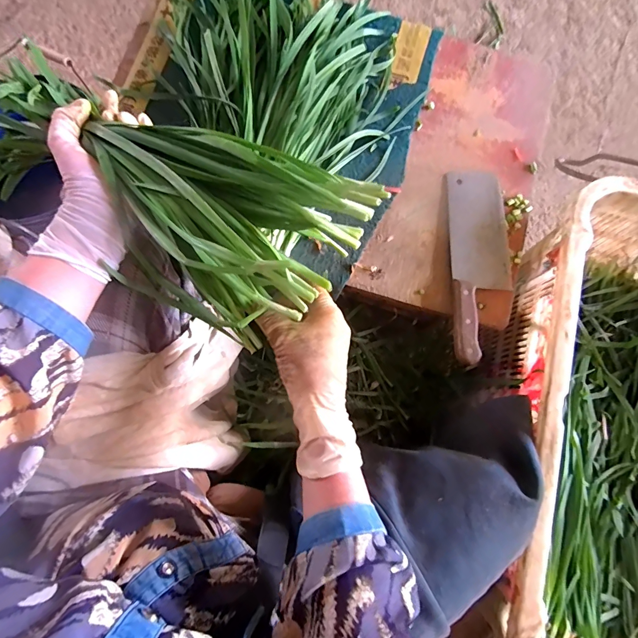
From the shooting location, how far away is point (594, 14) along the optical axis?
116.4cm

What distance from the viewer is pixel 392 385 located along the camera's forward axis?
0.725 metres

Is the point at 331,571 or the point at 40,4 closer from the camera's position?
the point at 331,571

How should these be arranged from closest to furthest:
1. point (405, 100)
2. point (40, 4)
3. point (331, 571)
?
point (331, 571) < point (405, 100) < point (40, 4)

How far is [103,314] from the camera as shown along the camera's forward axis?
35.7cm

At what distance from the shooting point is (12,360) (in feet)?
0.923

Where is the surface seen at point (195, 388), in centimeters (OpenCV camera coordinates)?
(-15.3, 8.6, 46.6)

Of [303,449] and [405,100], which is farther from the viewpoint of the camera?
[405,100]

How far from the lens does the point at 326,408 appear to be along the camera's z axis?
29.9 cm

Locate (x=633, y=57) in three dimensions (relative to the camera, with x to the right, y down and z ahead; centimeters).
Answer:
(93.8, -78.1, 112.8)

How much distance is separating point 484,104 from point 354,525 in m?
0.688

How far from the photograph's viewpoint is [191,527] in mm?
339

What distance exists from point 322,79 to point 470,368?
0.592 metres

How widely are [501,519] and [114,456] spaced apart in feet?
1.345

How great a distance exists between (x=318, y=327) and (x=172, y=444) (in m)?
0.241

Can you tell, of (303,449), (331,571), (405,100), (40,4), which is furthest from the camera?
(40,4)

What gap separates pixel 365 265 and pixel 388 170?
0.166 meters

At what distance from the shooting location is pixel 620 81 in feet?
3.619

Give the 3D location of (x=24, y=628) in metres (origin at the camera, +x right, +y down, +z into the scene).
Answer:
(-0.147, 0.155, 0.189)

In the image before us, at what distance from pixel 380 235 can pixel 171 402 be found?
1.231ft

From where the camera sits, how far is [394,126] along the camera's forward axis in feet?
2.042

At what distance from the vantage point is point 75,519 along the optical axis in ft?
1.063

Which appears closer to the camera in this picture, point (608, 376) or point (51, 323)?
point (51, 323)
